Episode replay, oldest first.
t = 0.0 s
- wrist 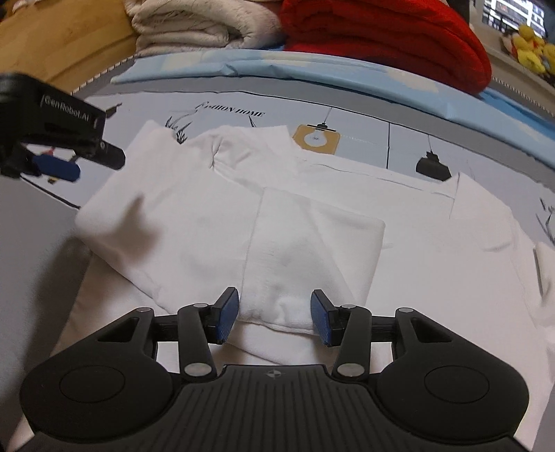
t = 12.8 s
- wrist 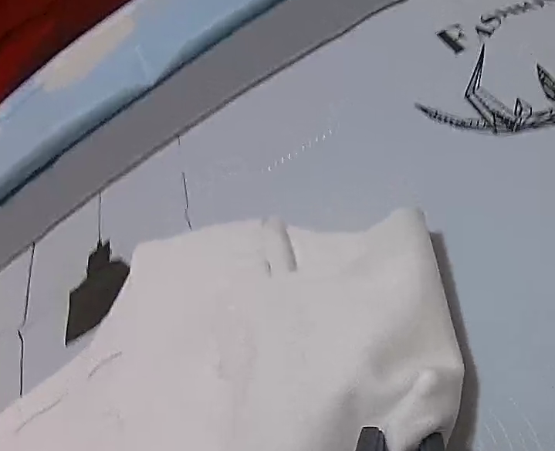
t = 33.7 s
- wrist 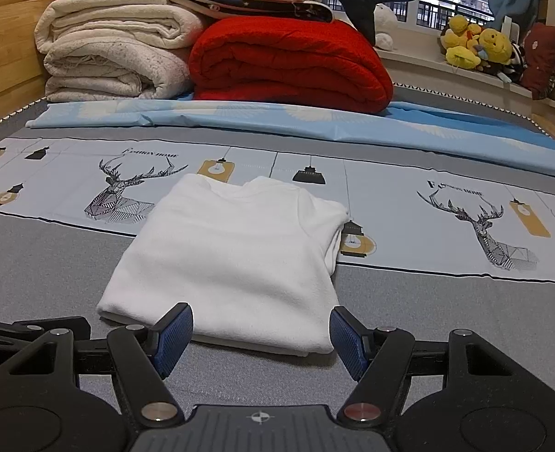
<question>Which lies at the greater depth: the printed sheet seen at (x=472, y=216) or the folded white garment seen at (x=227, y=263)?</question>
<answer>Probably the printed sheet.</answer>
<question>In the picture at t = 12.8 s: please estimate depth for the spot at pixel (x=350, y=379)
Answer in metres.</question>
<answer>Around 0.164 meters.</answer>
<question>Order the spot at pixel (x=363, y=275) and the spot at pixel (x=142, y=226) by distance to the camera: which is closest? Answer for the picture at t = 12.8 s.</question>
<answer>The spot at pixel (x=363, y=275) is nearer the lens.</answer>
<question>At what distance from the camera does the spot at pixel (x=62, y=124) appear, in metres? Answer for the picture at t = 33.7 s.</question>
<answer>Close to 0.797 meters.</answer>
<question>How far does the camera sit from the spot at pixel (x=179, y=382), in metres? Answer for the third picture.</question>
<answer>0.273 meters, roughly.</answer>
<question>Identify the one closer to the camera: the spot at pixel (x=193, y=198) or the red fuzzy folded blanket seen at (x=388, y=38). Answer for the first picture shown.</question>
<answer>Closer: the spot at pixel (x=193, y=198)</answer>
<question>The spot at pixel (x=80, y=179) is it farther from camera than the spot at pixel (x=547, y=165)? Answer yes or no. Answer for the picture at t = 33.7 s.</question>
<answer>no</answer>
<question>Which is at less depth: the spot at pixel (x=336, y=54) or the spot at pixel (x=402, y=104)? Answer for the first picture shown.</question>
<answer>The spot at pixel (x=402, y=104) is closest.</answer>
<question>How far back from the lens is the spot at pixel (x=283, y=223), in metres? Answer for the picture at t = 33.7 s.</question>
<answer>Roughly 0.402 meters.</answer>
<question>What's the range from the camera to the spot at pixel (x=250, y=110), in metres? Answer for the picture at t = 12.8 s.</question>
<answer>About 0.348 meters.</answer>
